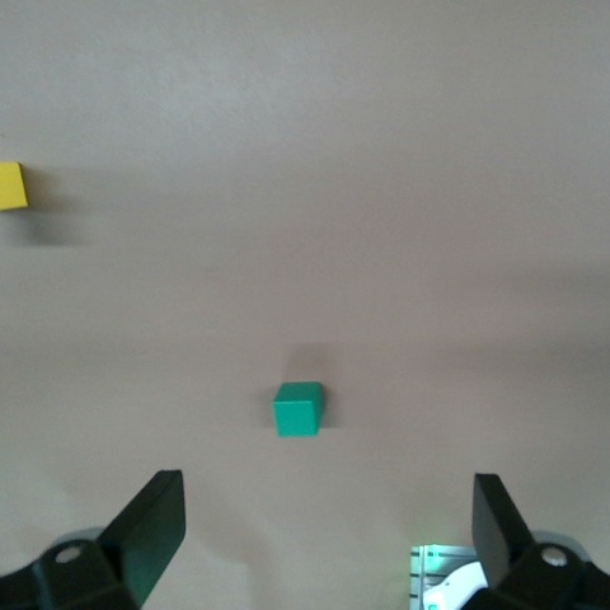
the green cube side-to-side offset - 6.4 centimeters to the left
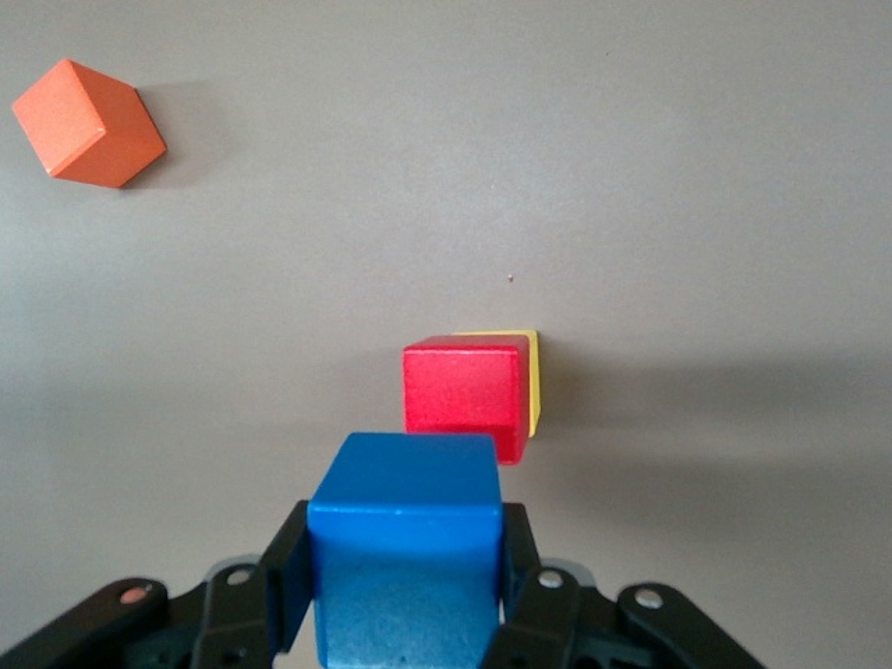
the red block at (466, 382) side-to-side offset - 1.8 centimeters to the right
